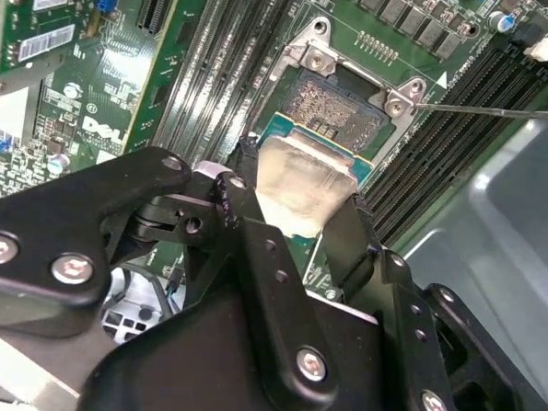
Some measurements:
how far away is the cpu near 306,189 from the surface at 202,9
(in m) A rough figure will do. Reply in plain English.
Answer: Just about 0.09 meters.
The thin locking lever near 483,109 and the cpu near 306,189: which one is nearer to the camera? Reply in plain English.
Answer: The cpu is the nearer one.
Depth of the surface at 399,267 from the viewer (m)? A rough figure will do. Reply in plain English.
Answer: The surface at 399,267 sits about 0.12 meters away.
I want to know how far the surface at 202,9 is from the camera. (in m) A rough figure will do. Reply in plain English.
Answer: 0.16 meters or so.
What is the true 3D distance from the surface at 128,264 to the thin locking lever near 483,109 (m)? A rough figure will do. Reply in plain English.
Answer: Close to 0.23 meters.
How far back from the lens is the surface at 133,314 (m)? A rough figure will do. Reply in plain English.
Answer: Looks like 0.29 meters.
